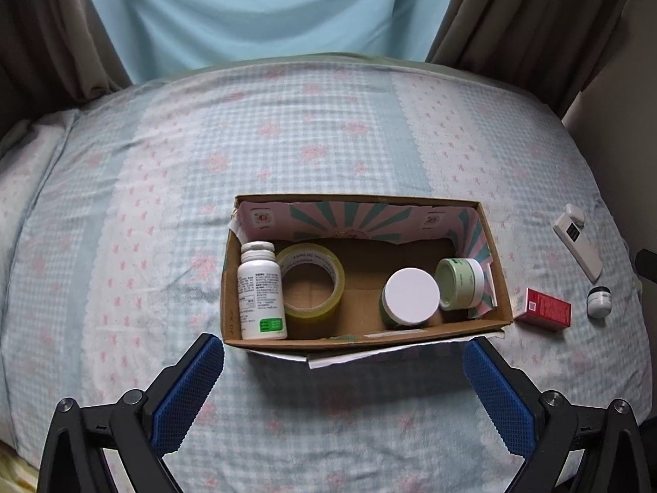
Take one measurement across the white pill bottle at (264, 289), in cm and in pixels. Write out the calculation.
True size: about 4.6 cm
Opposite edges: (237, 293), (282, 288)
Size in pixels = sqrt((282 - 237)^2 + (293 - 288)^2) = 45 px
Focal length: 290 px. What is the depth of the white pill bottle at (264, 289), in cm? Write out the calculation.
Depth = focal length * true size / size in pixels = 290 * 4.6 / 45 = 29.6 cm
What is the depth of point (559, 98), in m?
0.659
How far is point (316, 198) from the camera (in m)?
0.314
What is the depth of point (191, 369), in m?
0.083
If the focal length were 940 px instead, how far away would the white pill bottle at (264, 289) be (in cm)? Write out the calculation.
Depth = focal length * true size / size in pixels = 940 * 4.6 / 45 = 96.1 cm
